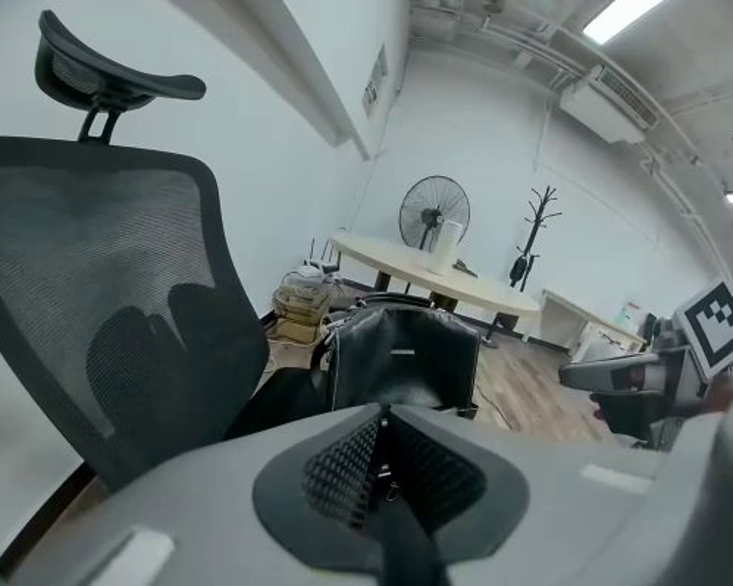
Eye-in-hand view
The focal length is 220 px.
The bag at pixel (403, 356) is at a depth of 0.32 metres.
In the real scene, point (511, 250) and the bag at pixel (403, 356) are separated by 2.42 metres, point to point.
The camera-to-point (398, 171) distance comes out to 2.06 metres.
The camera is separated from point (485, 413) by 1.11 metres.
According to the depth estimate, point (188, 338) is 0.32 metres from the camera.
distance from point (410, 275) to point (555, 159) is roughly 2.80 metres
